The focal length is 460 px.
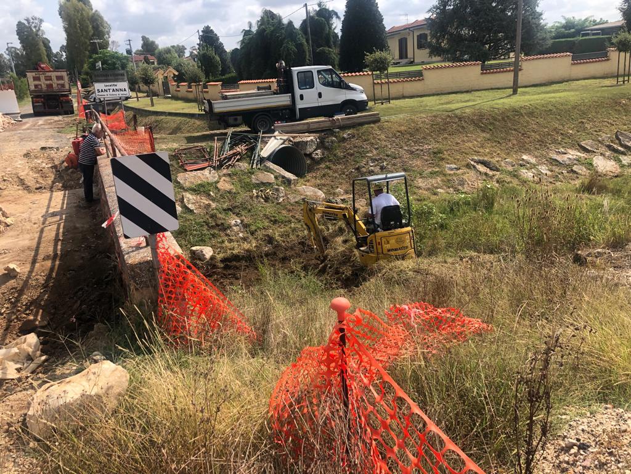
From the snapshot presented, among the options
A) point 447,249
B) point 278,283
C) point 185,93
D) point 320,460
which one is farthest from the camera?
point 185,93

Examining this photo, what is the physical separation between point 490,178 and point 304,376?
1230 cm

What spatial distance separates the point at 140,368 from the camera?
3156mm

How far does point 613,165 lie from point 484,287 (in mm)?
12412

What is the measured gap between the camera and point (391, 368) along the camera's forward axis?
3.12 metres

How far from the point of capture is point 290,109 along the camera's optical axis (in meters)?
16.2

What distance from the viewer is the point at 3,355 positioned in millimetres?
3734

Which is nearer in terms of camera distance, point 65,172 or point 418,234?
point 418,234

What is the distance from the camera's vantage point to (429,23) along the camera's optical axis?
37219 mm

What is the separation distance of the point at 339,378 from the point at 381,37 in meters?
37.3

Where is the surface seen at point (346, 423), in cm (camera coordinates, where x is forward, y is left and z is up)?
(240, -16, -98)

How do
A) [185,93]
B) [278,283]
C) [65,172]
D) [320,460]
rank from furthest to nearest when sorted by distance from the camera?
1. [185,93]
2. [65,172]
3. [278,283]
4. [320,460]

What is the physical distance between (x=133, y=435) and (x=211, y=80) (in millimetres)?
40088

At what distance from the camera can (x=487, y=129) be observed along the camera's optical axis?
16125mm

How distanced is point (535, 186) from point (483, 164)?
5.98 ft

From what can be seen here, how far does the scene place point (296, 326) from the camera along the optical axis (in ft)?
13.4

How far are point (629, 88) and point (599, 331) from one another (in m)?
21.2

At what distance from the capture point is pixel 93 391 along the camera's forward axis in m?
2.75

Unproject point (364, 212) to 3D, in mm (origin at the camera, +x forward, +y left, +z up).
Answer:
(10984, -1181, 602)

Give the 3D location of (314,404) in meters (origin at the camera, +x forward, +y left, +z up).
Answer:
(2.63, 0.01, -0.96)

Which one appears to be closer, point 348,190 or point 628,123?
point 348,190

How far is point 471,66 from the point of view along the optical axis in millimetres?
24078

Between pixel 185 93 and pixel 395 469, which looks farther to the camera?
pixel 185 93
